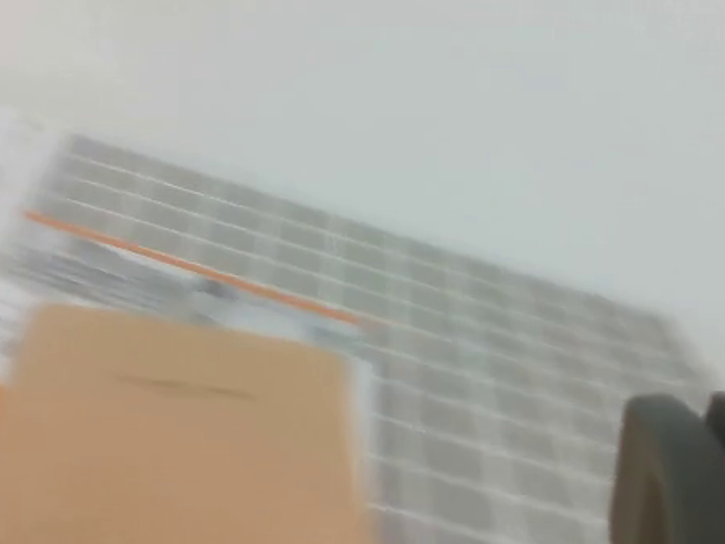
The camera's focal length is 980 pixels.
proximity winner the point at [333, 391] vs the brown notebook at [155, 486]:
brown notebook at [155, 486]
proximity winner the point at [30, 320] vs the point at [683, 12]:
point at [30, 320]
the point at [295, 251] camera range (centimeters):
67.1
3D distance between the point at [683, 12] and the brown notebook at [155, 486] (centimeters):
48.0
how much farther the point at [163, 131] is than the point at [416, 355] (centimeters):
12.1
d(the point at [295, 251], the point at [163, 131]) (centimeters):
13.7
